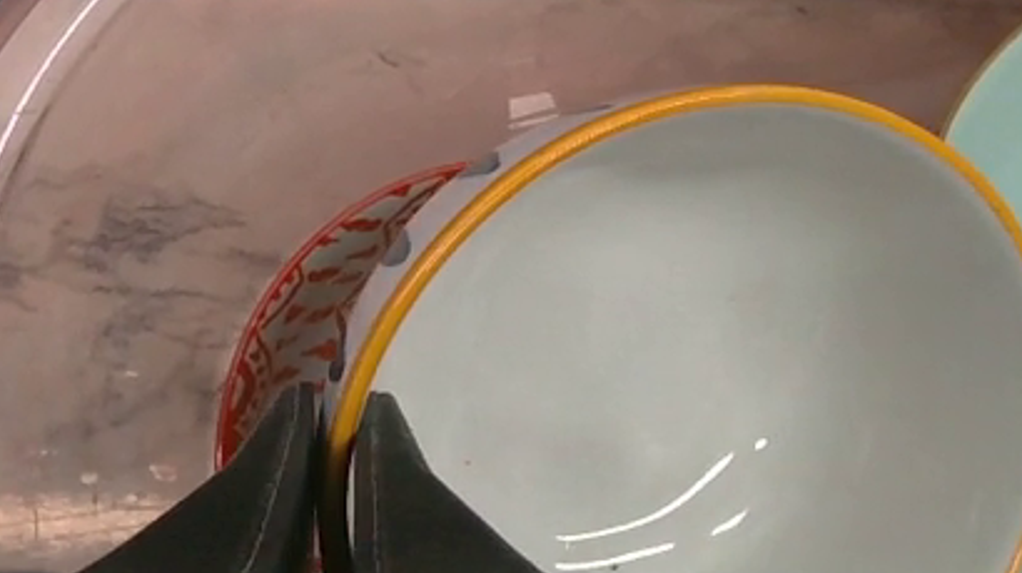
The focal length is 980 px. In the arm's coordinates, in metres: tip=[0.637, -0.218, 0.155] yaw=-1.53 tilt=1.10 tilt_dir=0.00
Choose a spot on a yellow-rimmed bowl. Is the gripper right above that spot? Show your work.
Yellow-rimmed bowl: pixel (706, 337)
Going straight down, the gripper lands at: (341, 416)
Gap right in the image ≈ 0.063 m
Gap up in the image ≈ 0.014 m
Image right, in the arm's axes = (cos(yaw), sin(yaw)) = (cos(-1.53), sin(-1.53)) = (0.041, -0.999)
Image up, in the arm's axes = (-sin(yaw), cos(yaw)) = (0.999, 0.041)
Move = gap right · image right + gap up · image up = 0.063 · (0.041, -0.999) + 0.014 · (0.999, 0.041) = (0.017, -0.062) m
Target = tip + move = (0.637, -0.218) + (0.017, -0.062) = (0.654, -0.280) m
Length of the move = √(0.017² + (-0.062)²) = 0.064 m
Lined up (within 0.02 m)? 0.064 ≥ 0.02, so no
